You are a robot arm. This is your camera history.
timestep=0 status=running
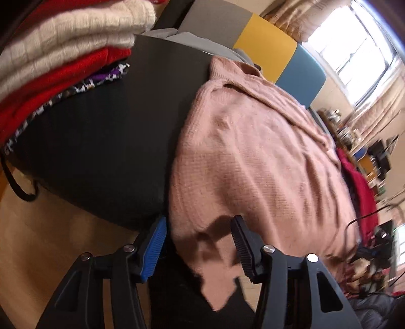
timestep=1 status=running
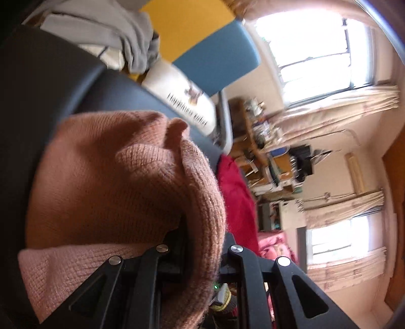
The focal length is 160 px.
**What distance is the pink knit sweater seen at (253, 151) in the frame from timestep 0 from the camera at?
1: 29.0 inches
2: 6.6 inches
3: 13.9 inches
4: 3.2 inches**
2

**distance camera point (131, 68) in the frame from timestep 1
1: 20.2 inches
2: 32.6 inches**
1

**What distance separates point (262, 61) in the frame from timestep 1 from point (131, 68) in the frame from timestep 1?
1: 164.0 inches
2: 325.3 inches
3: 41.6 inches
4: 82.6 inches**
3

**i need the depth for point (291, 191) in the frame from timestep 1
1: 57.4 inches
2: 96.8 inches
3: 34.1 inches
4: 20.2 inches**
2

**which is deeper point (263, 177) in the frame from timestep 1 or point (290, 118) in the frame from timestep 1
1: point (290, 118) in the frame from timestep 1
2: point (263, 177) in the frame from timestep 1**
2

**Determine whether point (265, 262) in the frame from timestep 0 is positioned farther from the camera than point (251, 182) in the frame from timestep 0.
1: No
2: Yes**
1

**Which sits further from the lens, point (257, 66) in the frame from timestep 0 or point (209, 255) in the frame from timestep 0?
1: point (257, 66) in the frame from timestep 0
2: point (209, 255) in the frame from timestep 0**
1

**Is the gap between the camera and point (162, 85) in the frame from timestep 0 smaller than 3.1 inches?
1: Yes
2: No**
2

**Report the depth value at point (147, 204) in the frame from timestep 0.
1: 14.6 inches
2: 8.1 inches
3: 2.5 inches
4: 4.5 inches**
4

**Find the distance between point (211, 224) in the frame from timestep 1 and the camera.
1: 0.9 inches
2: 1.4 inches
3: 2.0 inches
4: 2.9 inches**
4

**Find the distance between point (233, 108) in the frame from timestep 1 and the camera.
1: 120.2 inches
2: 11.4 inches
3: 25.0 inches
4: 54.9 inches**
4

